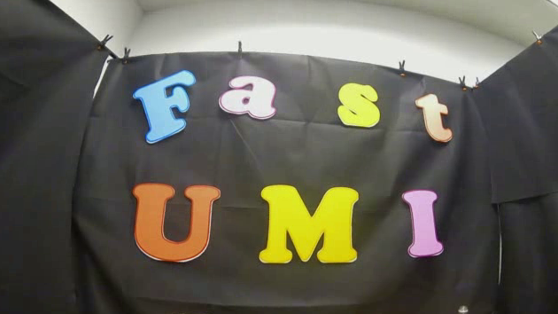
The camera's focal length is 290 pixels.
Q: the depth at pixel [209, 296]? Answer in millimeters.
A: about 770 mm
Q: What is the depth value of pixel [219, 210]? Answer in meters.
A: about 0.895 m
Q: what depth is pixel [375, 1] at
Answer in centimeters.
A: about 172.1 cm
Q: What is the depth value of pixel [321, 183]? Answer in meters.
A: about 0.962 m
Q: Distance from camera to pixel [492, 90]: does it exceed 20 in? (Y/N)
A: Y
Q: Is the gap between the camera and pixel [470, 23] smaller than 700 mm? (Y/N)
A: N
